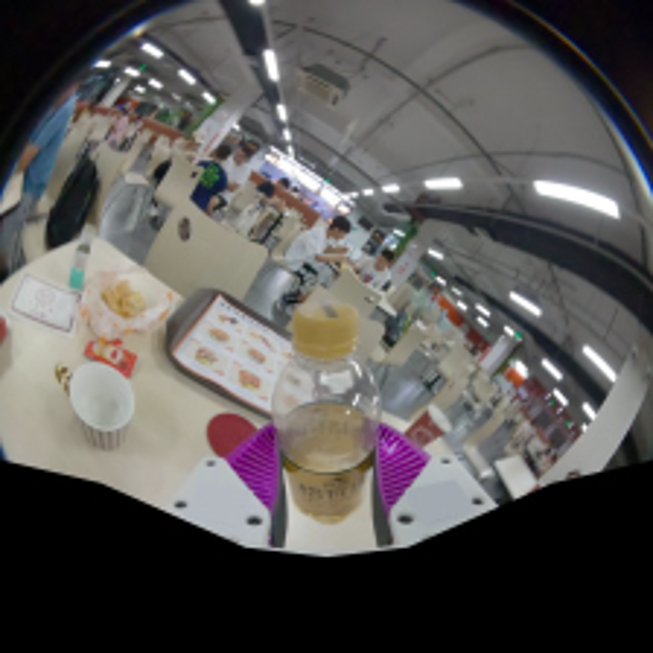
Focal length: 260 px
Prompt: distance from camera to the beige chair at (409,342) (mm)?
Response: 2079 millimeters

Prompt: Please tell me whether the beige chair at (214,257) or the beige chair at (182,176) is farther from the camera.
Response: the beige chair at (182,176)

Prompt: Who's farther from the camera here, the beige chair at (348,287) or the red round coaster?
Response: the beige chair

